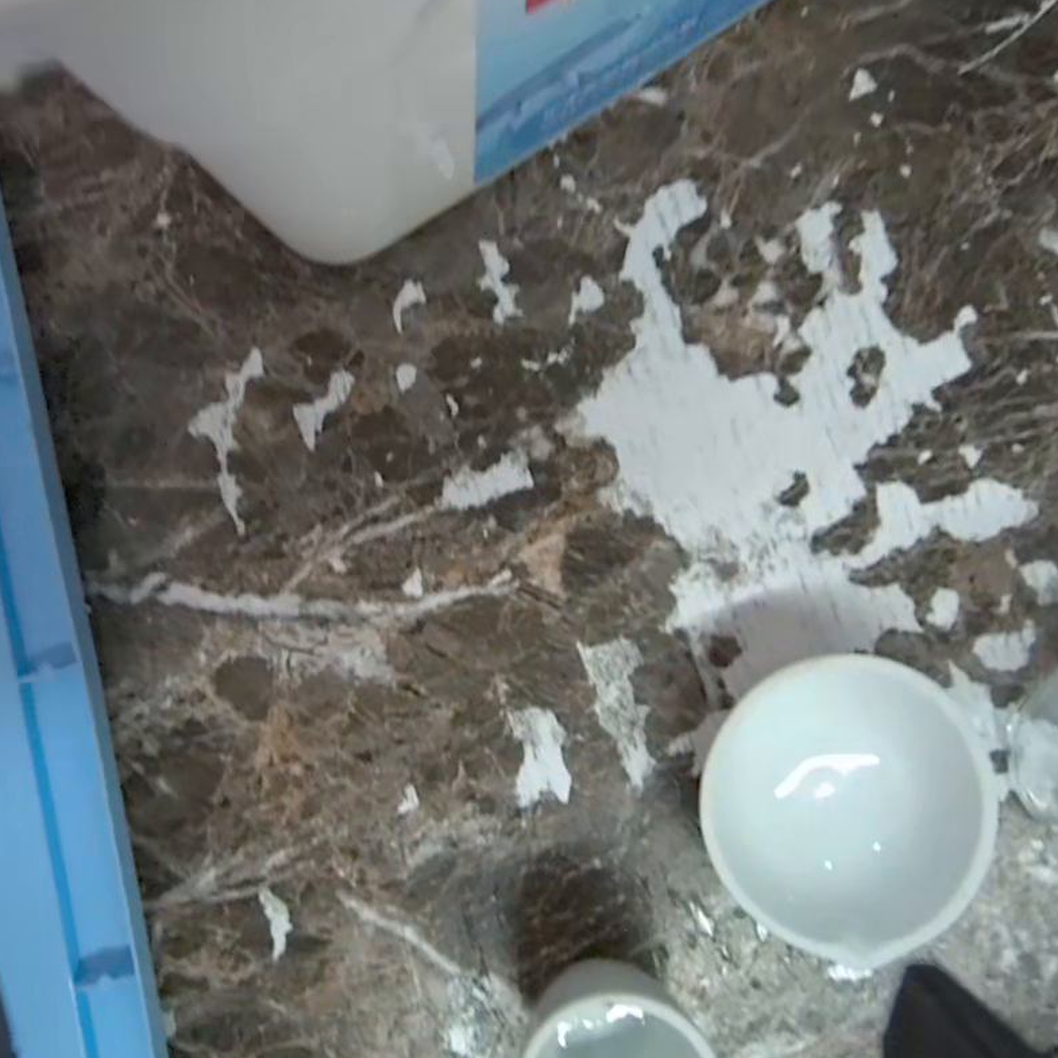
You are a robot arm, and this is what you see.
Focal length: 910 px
Sharing only one half of the picture, right or left, which half would mostly leave out the shallow dish at <844, 804>?
Answer: left
Could the gripper sweep through the whole left half of the photo and hit the shallow dish at <844, 804>?
Answer: no
